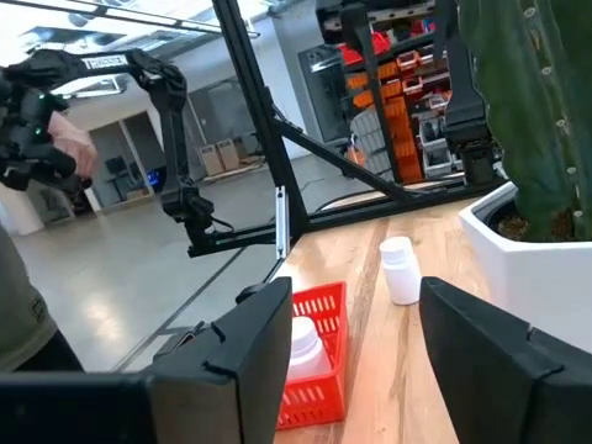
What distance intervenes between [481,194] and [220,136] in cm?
455.7

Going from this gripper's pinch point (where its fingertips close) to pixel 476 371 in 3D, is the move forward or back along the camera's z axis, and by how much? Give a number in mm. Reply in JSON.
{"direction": "back", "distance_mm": 35}

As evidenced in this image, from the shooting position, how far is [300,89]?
4.630m

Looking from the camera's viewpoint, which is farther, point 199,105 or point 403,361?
point 199,105

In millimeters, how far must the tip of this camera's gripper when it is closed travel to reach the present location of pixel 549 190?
184

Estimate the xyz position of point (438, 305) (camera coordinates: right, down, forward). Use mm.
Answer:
(33, 19, 90)

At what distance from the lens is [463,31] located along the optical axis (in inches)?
9.13

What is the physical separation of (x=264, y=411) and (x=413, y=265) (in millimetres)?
396

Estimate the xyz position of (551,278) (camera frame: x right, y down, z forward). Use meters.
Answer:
(0.140, 0.031, 0.211)

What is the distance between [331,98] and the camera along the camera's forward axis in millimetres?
4544

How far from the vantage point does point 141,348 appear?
7.743 ft

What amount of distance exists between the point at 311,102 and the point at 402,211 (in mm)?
4108

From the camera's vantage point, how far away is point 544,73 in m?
0.203

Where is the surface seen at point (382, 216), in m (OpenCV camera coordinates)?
(0.167, -0.011, 0.761)

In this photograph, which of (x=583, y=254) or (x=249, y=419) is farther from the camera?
(x=583, y=254)

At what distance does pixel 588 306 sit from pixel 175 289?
10.103 feet

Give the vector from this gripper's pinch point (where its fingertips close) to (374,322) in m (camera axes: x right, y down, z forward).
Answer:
(0.072, 0.094, 0.335)

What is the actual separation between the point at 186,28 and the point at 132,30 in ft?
1.957

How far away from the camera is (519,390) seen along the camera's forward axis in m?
0.060

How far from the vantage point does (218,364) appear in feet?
0.199

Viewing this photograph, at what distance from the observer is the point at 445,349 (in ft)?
0.284

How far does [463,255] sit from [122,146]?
5087 mm

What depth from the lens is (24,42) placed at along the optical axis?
403.7cm

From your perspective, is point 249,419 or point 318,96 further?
point 318,96

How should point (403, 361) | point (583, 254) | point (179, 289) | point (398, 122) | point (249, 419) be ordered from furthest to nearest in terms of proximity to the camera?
1. point (179, 289)
2. point (398, 122)
3. point (403, 361)
4. point (583, 254)
5. point (249, 419)

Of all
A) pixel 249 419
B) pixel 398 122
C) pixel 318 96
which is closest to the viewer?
pixel 249 419

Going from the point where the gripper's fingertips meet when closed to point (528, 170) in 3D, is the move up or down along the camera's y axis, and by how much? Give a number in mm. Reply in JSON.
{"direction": "up", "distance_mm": 50}
